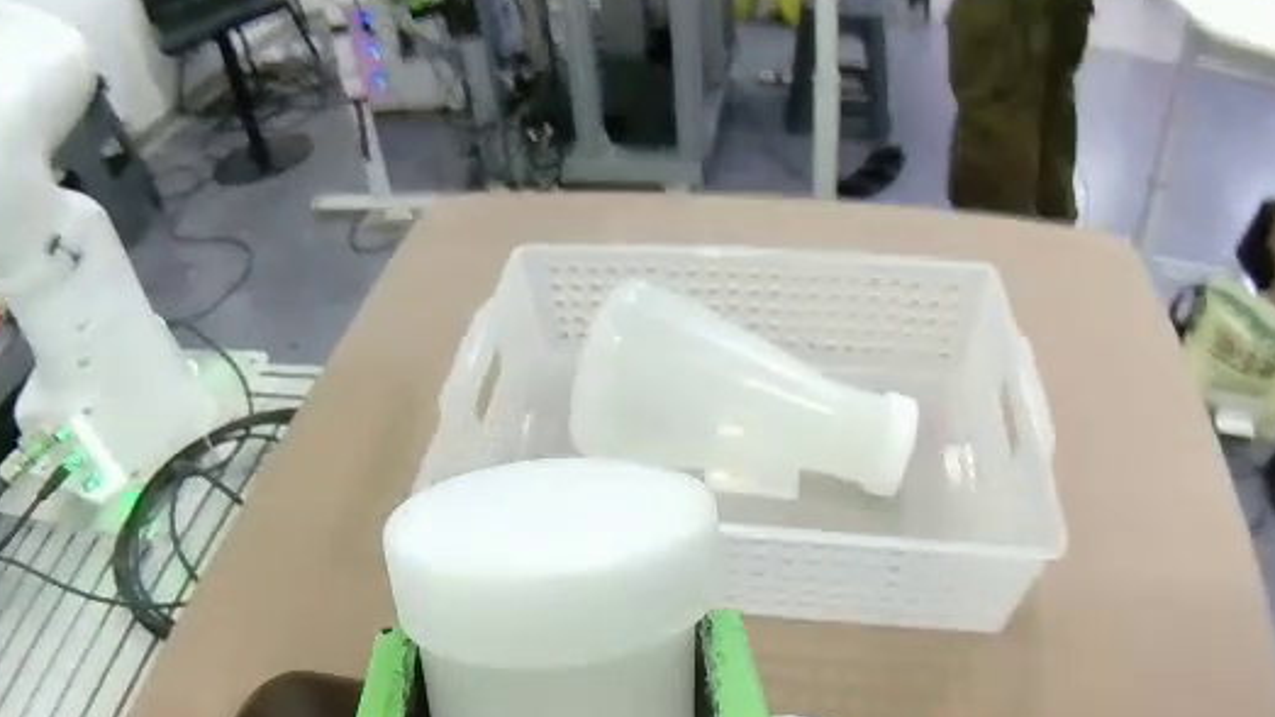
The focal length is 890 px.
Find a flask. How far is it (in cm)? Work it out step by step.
Position in the image: (732, 418)
Opposite edges: (579, 358), (914, 448)
Apparent span = √((914 − 579)² + (448 − 358)²) = 347 px
True span ≈ 16.8 cm
Distance from the camera = focal length × true span ÷ apparent span = 890 × 16.8 ÷ 347 = 43.1 cm
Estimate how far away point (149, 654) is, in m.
0.611
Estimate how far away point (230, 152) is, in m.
3.007
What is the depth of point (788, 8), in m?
3.287
